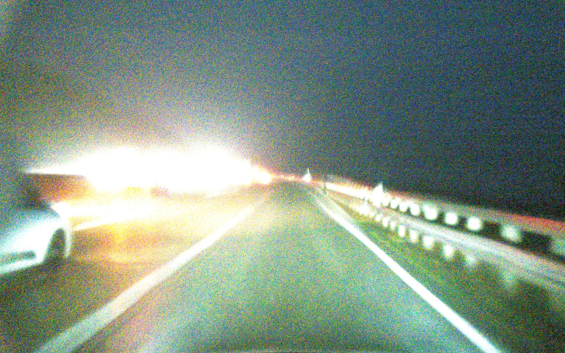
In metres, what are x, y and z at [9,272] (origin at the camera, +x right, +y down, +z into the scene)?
(-3.35, 1.14, 5.73)

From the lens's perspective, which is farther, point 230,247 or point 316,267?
point 230,247

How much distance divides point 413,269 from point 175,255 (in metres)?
4.24

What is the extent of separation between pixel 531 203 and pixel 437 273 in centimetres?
1833

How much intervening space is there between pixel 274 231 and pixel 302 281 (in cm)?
609

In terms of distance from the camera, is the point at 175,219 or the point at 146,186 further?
the point at 146,186

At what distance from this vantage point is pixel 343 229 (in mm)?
13734

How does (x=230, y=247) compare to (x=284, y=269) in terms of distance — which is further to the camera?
(x=230, y=247)

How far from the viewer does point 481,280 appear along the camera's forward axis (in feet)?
25.2

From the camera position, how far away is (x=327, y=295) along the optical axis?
6.16 metres

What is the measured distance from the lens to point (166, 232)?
12.4 meters

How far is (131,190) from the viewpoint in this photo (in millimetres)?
24342

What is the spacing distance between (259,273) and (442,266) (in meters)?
3.59

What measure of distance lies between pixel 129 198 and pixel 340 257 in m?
17.5

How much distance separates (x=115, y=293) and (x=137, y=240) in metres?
4.52

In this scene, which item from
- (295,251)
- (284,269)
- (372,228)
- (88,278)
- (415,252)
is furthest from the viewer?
(372,228)

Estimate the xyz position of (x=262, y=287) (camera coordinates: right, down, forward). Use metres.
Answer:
(-0.35, 1.53, 6.71)

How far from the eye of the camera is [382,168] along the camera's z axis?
53.2ft

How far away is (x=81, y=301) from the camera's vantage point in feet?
18.4

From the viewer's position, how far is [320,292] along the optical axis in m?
6.32

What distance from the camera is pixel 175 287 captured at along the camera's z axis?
629 centimetres

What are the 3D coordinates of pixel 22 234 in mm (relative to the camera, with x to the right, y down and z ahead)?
(-3288, 714, 5912)

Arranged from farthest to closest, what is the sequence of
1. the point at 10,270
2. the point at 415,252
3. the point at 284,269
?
the point at 415,252, the point at 284,269, the point at 10,270
